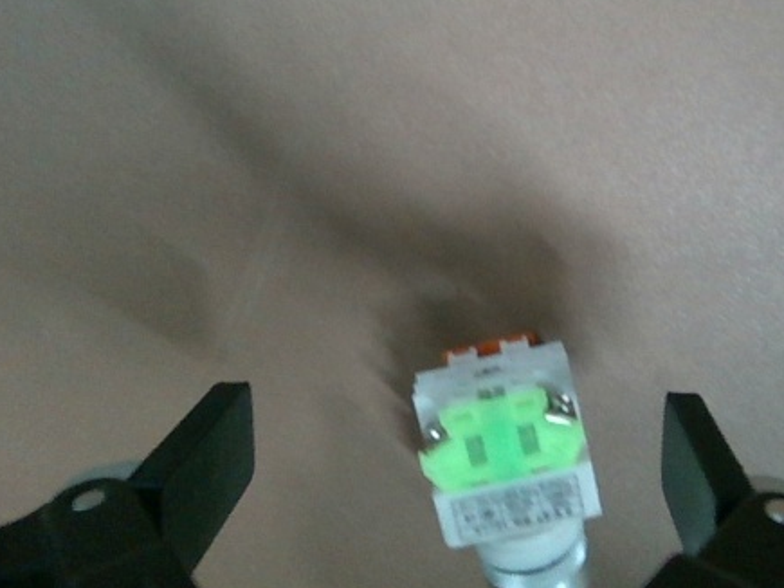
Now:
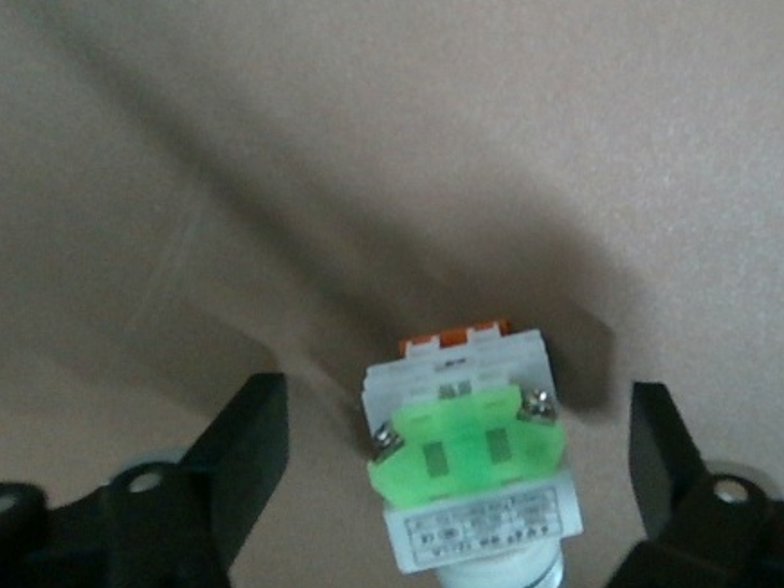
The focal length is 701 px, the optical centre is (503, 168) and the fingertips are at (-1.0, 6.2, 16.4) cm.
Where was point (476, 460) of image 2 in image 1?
[510, 452]
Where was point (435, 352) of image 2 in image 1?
[473, 361]
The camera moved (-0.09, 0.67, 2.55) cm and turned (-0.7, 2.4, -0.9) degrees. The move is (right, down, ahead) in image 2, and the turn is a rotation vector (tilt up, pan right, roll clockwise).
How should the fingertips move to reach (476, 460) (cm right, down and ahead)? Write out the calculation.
In image 1: (510, 452)
Lens distortion: small
Corrected for the turn = (510, 452) rotated by (0.7, -2.4, 0.9) degrees = (476, 442)
Parallax in y = 442 − 460 = -18 px
Pixels from centre = 442 − 168 = 274 px
Depth = (focal length × move down − pixels from centre × move ahead) ÷ parallax = (701 × 0.67 − 274 × 2.55) ÷ (-18) = (469.67 − 698.7) ÷ (-18) = -229.03 ÷ (-18) = 12.7 cm
Right of the camera = (x − centre x) × depth ÷ focal length = (476 − 503) × 12.7 ÷ 701 = -0.5 cm
Down from the camera = (y − centre y) × depth ÷ focal length = (460 − 168) × 12.7 ÷ 701 = 5.3 cm
From the fingertips = (right, down, depth) − fingertips = (-0.5, 5.3, 12.7) − (-1.0, 6.2, 16.4) = (0.5, -0.9, -3.7) cm
Is that point where the fingertips would close? maybe
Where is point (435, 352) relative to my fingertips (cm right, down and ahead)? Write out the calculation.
In image 1: (473, 361)
Lens distortion: small
Corrected for the turn = (473, 361) rotated by (0.7, -2.4, 0.9) degrees = (441, 352)
Parallax in x = 441 − 435 = 6 px, too small to triangulate
Estimated depth ≈ 14.6 cm
Right of the camera = (x − centre x) × depth ÷ focal length = (435 − 503) × 14.6 ÷ 701 = -1.4 cm
Down from the camera = (y − centre y) × depth ÷ focal length = (352 − 168) × 14.6 ÷ 701 = 3.8 cm
From the fingertips = (right, down, depth) − fingertips = (-1.4, 3.8, 14.6) − (-1.0, 6.2, 16.4) = (-0.4, -2.4, -1.8) cm
Is that point where the fingertips would close? no
